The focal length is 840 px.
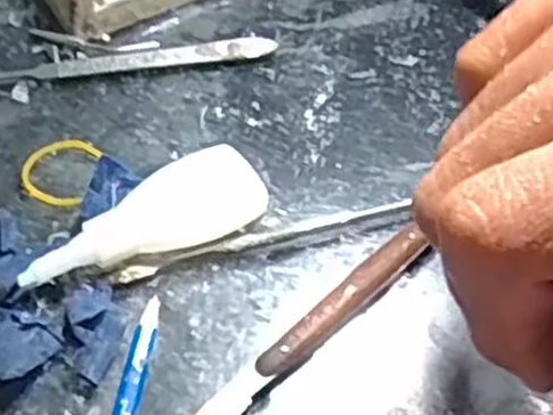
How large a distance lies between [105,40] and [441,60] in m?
0.146

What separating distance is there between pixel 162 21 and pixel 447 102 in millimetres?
130

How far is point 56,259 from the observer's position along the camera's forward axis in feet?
0.919

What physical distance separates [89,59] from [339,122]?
0.109 meters

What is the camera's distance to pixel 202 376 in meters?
0.275

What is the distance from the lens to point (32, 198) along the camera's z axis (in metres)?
0.311

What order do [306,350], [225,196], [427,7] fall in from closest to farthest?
1. [306,350]
2. [225,196]
3. [427,7]

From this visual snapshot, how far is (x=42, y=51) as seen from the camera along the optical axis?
35.5cm

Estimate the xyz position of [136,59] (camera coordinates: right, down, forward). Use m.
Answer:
(-0.060, -0.063, 0.353)

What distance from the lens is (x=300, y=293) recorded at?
0.968 ft

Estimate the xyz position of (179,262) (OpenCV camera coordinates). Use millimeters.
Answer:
(-34, 19, 295)

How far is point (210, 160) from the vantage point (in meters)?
0.306

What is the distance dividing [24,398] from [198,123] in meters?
0.127

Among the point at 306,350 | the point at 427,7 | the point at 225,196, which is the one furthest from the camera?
the point at 427,7

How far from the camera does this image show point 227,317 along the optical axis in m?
0.287

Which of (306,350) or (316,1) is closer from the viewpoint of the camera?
(306,350)

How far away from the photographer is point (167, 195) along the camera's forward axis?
0.977 ft

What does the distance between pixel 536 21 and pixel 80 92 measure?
0.748 ft

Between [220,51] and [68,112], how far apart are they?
0.228 feet

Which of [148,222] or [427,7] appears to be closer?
[148,222]

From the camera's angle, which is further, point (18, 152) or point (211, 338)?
point (18, 152)

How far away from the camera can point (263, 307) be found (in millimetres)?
291

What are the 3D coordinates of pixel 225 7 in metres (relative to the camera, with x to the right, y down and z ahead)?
(-0.023, -0.091, 0.379)
